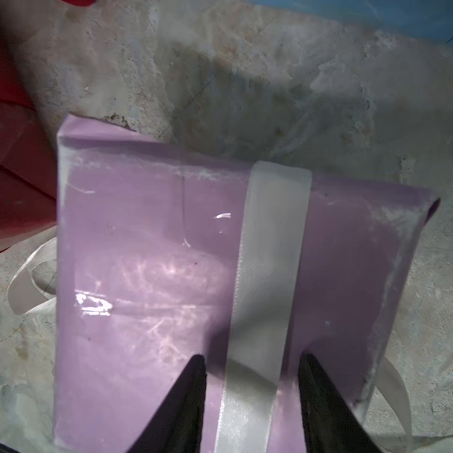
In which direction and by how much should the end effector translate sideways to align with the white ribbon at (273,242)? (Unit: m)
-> 0.009 m right
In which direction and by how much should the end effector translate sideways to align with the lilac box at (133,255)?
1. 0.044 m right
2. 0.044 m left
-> 2
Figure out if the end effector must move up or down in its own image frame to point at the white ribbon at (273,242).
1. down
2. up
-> 2
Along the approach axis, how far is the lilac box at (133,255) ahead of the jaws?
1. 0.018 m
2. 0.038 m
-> 1
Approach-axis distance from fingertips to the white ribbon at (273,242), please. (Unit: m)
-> 0.014 m
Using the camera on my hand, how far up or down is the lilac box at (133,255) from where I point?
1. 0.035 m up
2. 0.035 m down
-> 1
